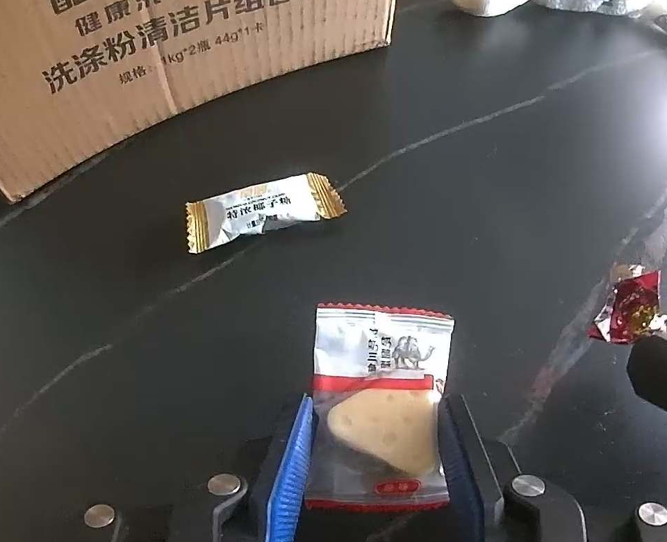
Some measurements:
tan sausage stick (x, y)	not in the image
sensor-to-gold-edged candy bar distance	15.3cm
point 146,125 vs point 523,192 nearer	point 523,192
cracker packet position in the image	380,402
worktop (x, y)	519,159
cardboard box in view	true
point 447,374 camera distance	13.1cm
